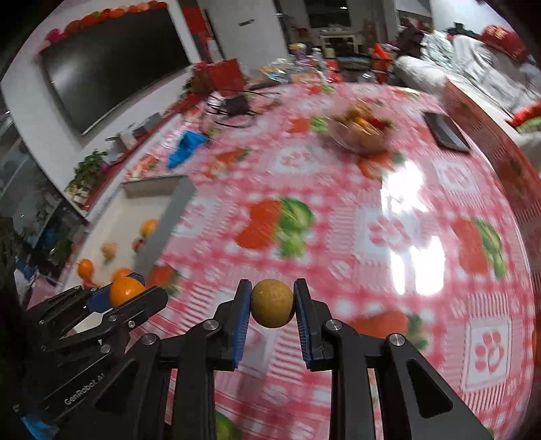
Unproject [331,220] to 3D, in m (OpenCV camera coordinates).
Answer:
(0.063, -0.012, 0.219)

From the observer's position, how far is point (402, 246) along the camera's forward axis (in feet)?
0.588

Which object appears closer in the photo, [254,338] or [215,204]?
[254,338]

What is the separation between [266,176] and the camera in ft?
0.947

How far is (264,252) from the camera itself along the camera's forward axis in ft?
0.705

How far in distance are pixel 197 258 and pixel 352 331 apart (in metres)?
0.200

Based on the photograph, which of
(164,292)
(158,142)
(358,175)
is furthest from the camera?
(158,142)

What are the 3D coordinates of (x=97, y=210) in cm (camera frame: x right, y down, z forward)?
(-133.7, -15.9, 117.0)

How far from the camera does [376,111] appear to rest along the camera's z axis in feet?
0.913

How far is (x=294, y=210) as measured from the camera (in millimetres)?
239

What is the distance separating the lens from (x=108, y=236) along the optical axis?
1.013 feet

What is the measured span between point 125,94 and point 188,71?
125.2 cm

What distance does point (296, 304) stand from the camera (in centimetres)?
10.0

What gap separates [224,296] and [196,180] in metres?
0.218

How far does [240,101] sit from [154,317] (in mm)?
505

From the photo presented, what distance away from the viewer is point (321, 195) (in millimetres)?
243

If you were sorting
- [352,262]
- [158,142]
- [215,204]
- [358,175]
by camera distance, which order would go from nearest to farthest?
[352,262]
[358,175]
[215,204]
[158,142]

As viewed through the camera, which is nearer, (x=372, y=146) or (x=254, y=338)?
(x=254, y=338)

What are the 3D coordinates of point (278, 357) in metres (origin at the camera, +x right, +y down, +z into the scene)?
(0.005, 0.103, 0.149)

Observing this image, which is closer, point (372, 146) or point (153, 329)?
point (153, 329)

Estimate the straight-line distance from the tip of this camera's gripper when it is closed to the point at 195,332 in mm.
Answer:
66

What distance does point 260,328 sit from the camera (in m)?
0.168

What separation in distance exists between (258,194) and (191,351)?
0.227m

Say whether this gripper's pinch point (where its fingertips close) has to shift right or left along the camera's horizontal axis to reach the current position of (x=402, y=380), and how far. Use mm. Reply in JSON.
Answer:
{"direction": "right", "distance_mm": 40}

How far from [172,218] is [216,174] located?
106 millimetres

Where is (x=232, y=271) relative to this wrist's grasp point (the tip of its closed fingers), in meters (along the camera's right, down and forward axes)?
(-0.043, 0.005, 0.081)

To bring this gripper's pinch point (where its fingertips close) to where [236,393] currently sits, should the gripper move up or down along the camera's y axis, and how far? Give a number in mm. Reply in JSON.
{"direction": "down", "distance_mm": 99}
